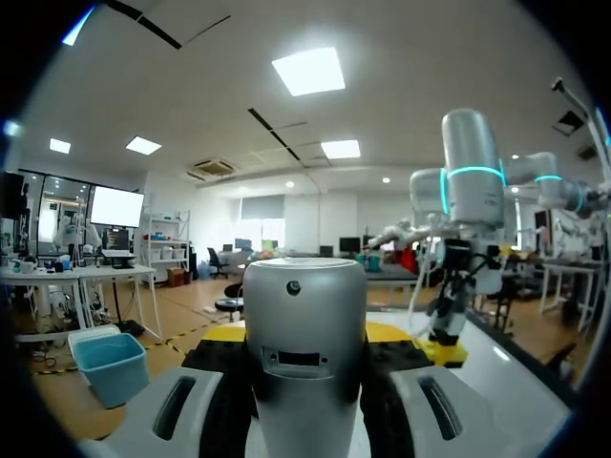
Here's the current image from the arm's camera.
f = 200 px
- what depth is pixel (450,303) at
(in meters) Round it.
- Somewhere near 0.20 meters.
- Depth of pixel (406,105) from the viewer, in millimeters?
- Maybe 1863 millimeters.
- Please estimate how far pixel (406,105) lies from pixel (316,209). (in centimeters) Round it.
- I get 342 centimeters.
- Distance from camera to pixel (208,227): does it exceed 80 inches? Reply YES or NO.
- YES
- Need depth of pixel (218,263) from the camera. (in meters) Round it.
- Looks like 4.93 meters.
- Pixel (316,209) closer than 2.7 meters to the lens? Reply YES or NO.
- NO
